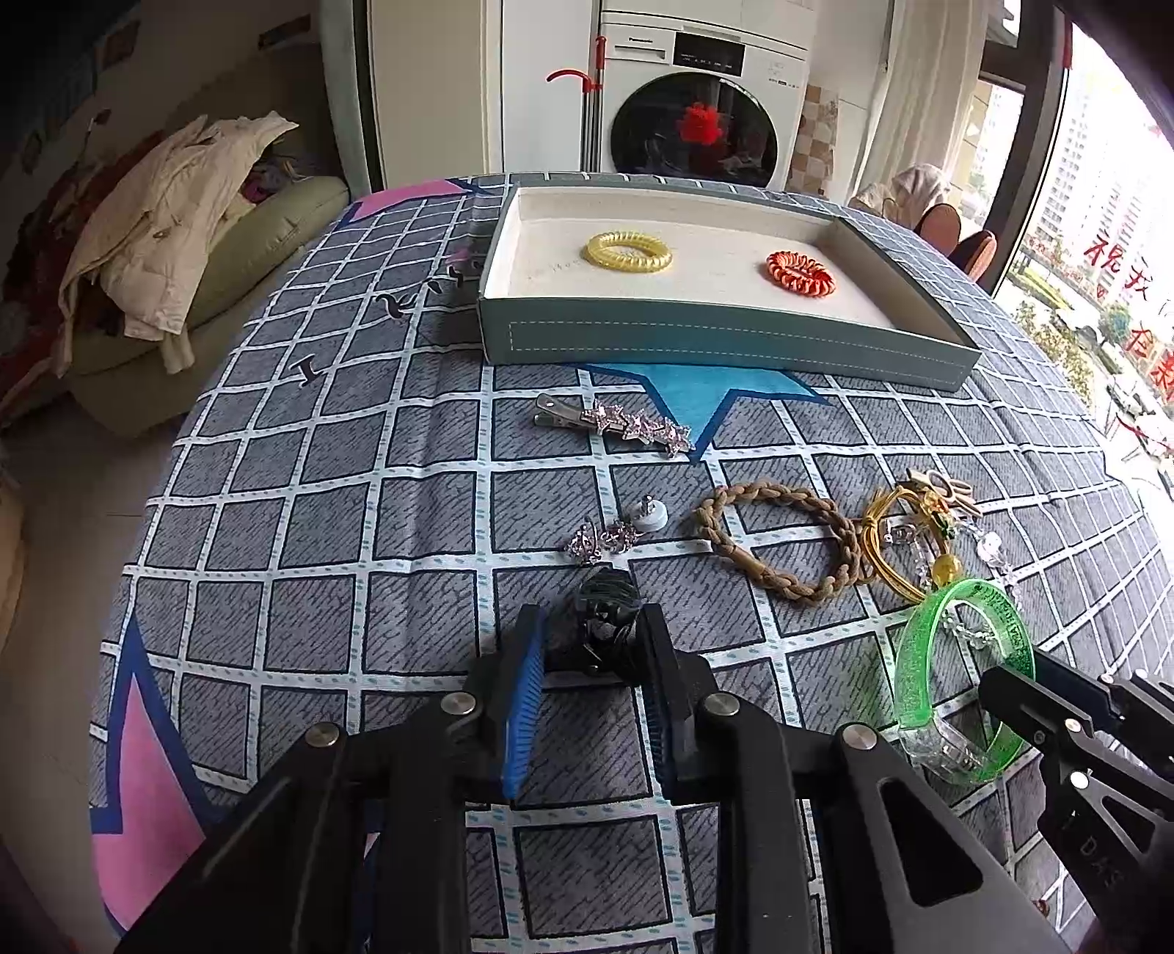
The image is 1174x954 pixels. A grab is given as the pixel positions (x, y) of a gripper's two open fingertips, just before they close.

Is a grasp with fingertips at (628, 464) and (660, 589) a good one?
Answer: Yes

